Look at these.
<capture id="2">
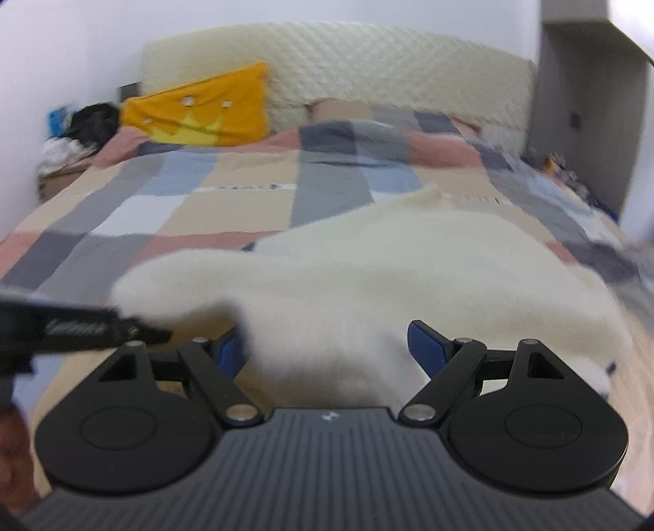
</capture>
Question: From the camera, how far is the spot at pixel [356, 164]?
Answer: 32.0 inches

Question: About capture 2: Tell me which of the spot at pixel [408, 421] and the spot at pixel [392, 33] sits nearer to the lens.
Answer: the spot at pixel [408, 421]

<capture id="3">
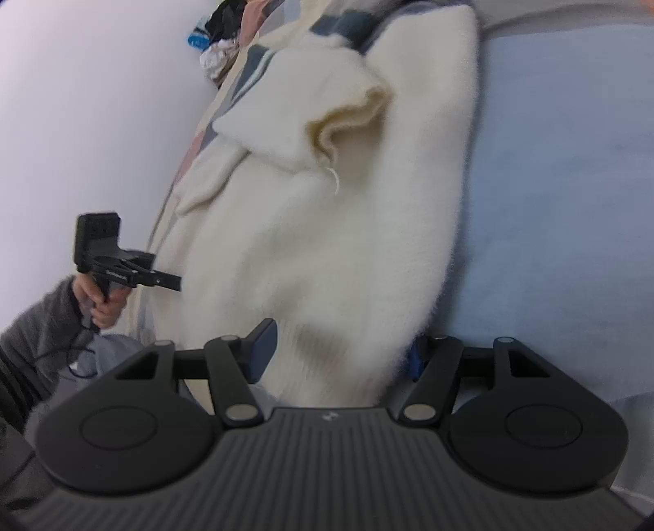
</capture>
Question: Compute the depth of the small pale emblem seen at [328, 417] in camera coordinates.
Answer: 2.2 inches

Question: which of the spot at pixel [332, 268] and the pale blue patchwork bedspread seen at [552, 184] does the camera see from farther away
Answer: the spot at pixel [332, 268]

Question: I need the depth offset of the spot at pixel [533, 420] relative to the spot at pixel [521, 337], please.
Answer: -1.8 inches

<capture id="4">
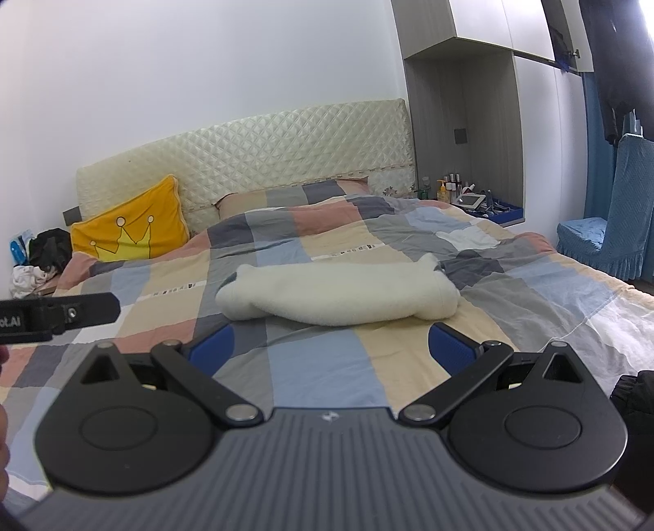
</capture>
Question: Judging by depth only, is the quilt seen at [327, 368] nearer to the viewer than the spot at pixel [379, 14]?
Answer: yep

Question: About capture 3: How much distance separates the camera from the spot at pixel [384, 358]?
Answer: 4.7 inches

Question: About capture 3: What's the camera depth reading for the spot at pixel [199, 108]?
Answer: 52.3 inches

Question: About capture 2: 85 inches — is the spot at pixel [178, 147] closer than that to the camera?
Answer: yep

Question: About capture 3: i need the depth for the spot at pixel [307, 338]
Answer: 6.4 inches

